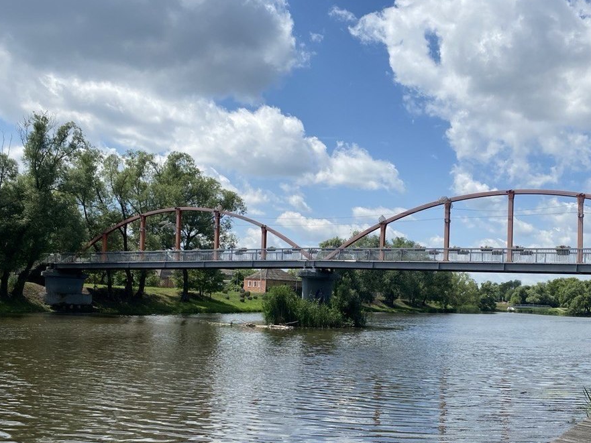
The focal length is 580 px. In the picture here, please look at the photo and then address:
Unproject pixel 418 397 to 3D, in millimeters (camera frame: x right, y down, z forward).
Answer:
(3446, 4909, 15938)

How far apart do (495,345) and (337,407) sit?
25279 mm

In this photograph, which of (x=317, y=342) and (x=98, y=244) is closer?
(x=317, y=342)

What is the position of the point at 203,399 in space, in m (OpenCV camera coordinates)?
(-2.33, 4.55, 14.89)

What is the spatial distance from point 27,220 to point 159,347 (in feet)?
98.8

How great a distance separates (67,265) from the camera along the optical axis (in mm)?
60759

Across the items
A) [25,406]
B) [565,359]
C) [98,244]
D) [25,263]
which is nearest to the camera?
[25,406]

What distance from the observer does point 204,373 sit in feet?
64.7

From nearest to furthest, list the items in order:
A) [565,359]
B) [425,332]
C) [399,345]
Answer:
[565,359] → [399,345] → [425,332]

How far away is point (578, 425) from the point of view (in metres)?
8.89

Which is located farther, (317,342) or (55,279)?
(55,279)

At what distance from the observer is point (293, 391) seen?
1635 cm

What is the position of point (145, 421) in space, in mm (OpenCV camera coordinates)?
(-3087, 4160, 12182)

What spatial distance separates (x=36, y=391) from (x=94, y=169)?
172ft

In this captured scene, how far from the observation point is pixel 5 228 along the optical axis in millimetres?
52748

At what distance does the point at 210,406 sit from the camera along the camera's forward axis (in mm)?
14030

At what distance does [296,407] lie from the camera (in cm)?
1398

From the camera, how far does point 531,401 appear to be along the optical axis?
50.6ft

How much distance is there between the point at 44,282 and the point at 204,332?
3432 cm

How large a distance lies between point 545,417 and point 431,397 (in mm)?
3388

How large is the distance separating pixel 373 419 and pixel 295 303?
3452cm

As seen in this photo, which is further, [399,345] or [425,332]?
[425,332]

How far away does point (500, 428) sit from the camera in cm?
1200
